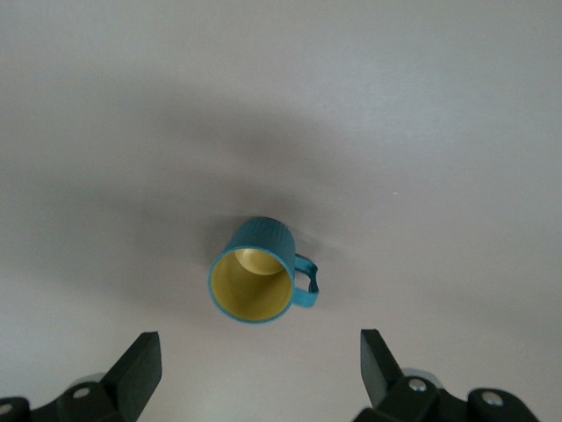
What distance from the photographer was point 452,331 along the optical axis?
16.25 inches

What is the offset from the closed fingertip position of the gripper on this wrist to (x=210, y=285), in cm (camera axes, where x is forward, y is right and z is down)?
(16.8, -6.0, 1.1)

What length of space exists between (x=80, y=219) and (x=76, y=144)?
0.09 meters

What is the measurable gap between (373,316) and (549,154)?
0.846ft

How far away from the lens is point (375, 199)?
0.38 meters

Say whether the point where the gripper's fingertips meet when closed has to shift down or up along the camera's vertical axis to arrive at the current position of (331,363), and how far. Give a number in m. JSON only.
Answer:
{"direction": "down", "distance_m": 0.138}

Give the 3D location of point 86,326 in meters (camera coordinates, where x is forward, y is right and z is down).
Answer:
(0.465, -0.271, 0.157)

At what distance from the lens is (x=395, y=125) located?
0.35 metres

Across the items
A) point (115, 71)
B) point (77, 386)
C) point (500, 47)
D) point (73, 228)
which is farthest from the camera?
point (73, 228)

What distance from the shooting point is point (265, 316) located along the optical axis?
1.080ft

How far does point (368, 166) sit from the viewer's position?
367mm

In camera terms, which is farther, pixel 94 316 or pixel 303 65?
pixel 94 316

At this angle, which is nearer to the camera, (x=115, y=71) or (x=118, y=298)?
(x=115, y=71)

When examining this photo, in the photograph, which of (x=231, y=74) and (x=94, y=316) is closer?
(x=231, y=74)

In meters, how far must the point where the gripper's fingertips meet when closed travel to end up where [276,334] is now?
0.29

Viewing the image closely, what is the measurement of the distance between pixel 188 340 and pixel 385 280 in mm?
271

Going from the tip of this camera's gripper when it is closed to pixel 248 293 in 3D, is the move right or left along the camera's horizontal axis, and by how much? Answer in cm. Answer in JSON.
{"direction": "left", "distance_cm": 2.7}

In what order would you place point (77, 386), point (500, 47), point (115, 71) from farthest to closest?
point (115, 71) > point (500, 47) > point (77, 386)

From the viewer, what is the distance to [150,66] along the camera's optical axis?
36.0 centimetres

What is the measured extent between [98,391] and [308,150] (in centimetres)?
30.3

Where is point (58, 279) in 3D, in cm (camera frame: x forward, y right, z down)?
(44.8, -29.9, 8.9)

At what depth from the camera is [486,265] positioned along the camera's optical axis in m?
0.39

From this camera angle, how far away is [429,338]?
0.42 metres

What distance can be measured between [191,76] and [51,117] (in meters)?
0.17

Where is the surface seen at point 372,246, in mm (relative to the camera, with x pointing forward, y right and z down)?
(392, 103, 39)

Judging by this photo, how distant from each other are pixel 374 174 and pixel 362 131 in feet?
0.16

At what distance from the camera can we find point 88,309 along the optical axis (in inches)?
17.96
